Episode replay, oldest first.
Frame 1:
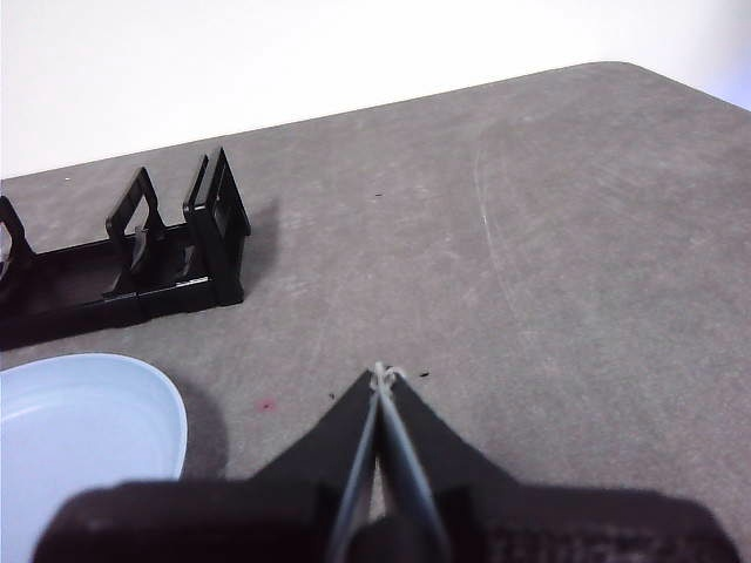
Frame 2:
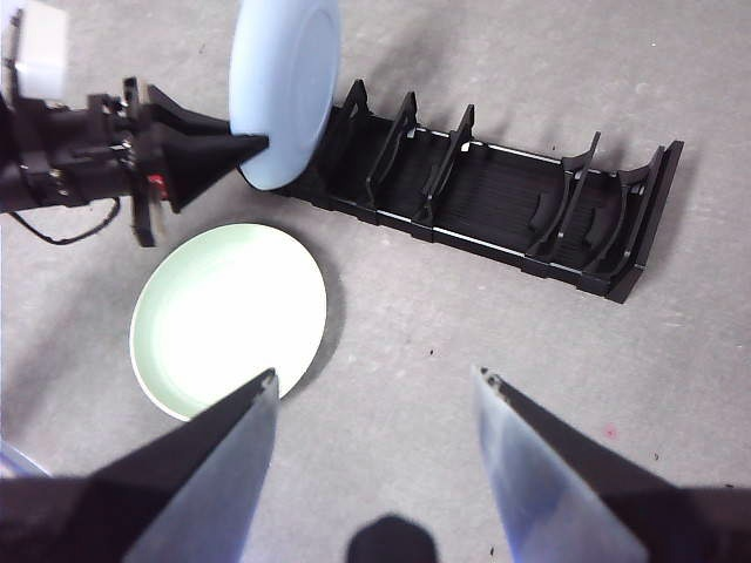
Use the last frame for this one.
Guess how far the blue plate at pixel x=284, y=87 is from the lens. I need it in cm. 40.2 cm
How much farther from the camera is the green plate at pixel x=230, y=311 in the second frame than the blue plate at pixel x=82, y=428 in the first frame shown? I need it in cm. 23.6 cm
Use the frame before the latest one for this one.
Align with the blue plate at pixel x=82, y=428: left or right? left
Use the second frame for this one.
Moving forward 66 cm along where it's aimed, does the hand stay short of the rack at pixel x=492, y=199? no
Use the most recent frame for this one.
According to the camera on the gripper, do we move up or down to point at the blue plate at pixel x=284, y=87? up
